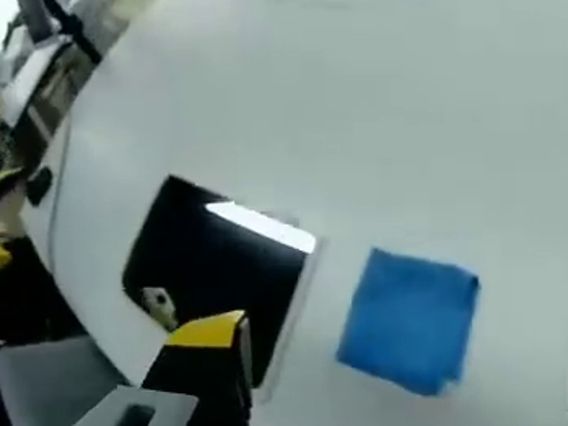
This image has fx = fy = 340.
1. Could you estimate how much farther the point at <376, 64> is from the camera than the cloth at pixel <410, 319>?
11.6 centimetres
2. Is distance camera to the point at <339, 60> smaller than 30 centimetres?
no
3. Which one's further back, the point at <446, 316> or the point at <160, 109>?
the point at <160, 109>
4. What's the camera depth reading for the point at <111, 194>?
48.3 centimetres
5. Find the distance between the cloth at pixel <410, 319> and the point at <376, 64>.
28.2 centimetres
